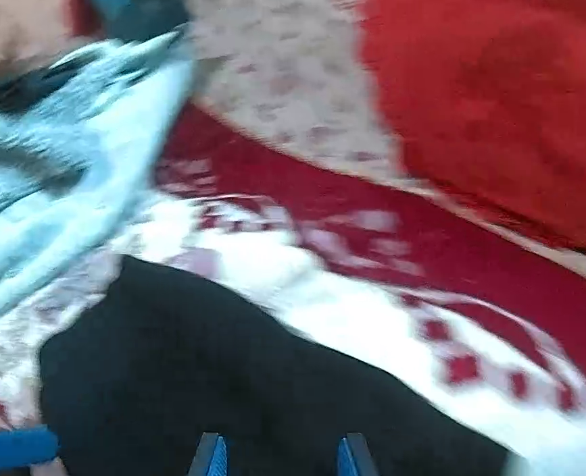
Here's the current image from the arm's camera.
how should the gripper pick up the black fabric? pinch a raised fold or an edge of it and lift slowly so the patterned cloth underneath doesn't come up too.
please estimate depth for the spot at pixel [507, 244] 28.8 centimetres
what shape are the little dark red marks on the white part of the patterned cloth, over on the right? roughly square blotches
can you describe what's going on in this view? a few pieces of fabric are spread out on a patterned cloth in white and dark red. there's a black one at the front, a fluffy light blue one on the left and a bright red one at the upper right. the picture is pretty blurry, and the tips of the gripper show along the bottom edge.
